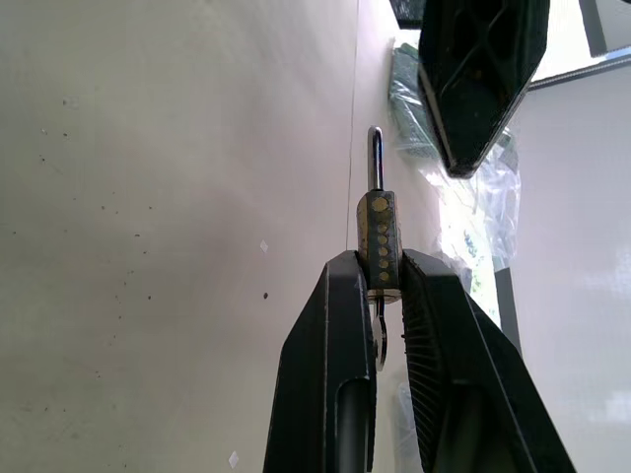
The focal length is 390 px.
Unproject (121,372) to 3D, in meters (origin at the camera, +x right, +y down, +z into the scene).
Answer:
(-0.061, 0.044, 0.124)

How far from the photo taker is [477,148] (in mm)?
96

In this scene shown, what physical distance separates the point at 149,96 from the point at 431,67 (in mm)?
110

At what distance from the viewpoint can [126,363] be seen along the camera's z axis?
0.126 metres

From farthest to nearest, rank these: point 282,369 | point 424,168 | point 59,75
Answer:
point 424,168 → point 59,75 → point 282,369

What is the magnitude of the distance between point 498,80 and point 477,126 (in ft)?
0.036

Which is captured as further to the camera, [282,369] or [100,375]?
[100,375]

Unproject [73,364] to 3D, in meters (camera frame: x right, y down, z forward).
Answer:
(-0.068, 0.037, 0.110)

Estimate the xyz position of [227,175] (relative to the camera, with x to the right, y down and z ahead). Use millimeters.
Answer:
(-40, -29, 185)

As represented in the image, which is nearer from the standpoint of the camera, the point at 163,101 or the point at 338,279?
the point at 338,279

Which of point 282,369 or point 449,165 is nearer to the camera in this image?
point 282,369

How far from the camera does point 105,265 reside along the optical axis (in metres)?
0.125

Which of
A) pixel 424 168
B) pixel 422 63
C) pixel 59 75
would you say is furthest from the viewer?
pixel 424 168

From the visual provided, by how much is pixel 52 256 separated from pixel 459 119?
11.6 centimetres

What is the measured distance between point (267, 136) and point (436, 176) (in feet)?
1.067

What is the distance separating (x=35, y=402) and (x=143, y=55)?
0.124 m

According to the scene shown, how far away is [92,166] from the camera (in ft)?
0.414

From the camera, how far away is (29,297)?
0.102 m

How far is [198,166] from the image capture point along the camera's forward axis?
169 mm

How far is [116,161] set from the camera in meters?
0.134

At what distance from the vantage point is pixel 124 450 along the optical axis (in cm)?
12.1

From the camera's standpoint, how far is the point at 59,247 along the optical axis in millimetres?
112

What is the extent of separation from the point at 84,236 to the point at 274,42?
17.5 cm
